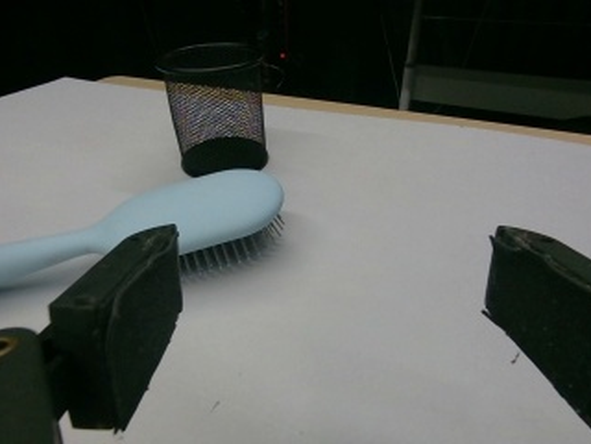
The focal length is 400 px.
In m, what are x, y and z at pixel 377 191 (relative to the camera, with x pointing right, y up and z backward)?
(0.070, 0.026, -0.339)

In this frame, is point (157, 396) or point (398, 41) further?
point (398, 41)

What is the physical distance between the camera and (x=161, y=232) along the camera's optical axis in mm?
92

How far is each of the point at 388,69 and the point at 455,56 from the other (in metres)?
0.282

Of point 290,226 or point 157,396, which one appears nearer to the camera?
point 157,396

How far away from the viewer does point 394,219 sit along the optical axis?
12.09 inches

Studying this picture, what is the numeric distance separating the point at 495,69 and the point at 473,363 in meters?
1.755

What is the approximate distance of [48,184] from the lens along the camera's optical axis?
36.1 cm

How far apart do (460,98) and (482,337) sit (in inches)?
63.92

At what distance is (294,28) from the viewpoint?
74.11 inches

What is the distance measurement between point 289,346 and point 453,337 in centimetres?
8.9

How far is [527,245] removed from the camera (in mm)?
83

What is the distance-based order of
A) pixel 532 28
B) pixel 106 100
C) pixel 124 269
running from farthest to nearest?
pixel 532 28 → pixel 106 100 → pixel 124 269

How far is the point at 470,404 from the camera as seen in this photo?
186mm

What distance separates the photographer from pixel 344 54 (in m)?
1.839

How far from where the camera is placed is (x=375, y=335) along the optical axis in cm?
21.9

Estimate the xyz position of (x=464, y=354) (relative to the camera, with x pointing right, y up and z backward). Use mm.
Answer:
(88, -69, -208)
